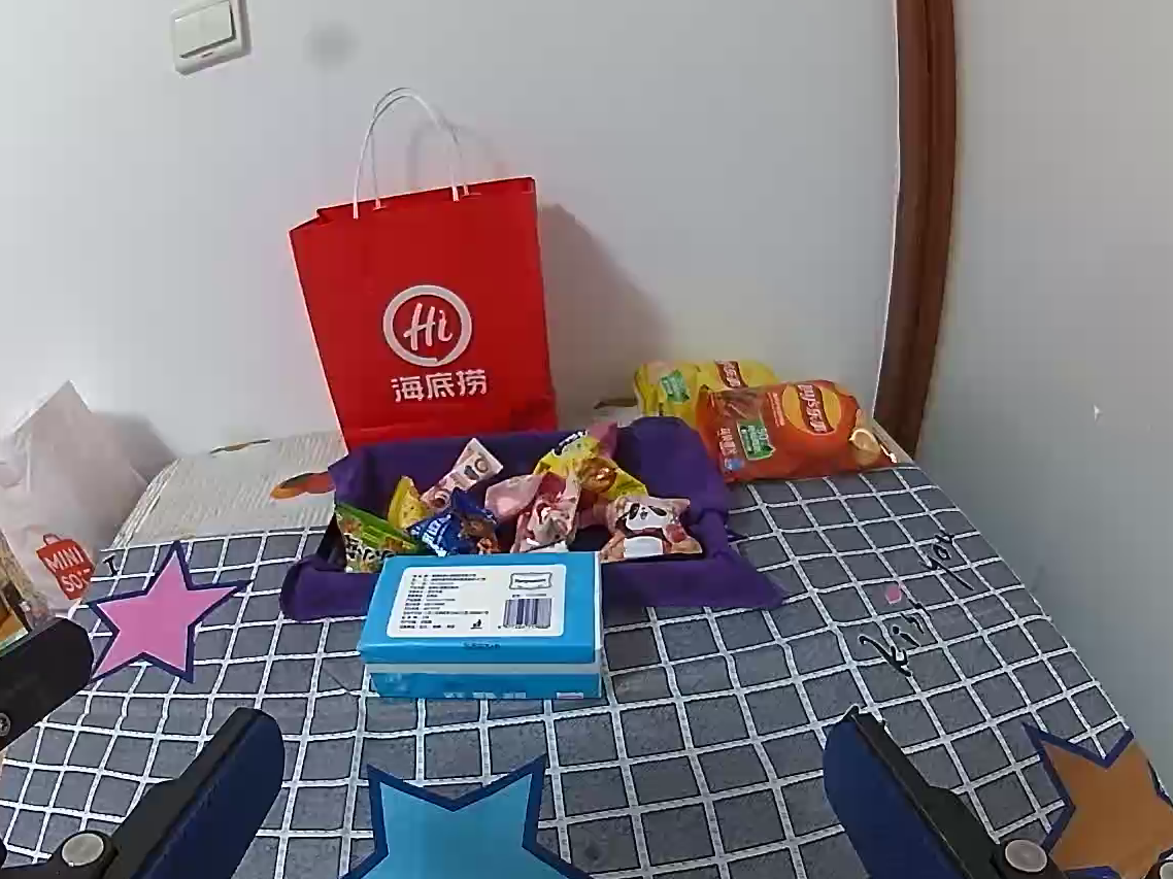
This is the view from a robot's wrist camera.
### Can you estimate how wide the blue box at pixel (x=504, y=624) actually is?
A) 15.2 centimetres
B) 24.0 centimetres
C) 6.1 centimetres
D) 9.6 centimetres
D

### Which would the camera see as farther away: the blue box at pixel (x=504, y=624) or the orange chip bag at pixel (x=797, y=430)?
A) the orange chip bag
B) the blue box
A

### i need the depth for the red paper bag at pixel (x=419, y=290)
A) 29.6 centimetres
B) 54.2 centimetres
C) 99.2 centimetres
B

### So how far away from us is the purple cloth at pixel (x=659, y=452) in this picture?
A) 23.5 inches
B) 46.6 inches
A

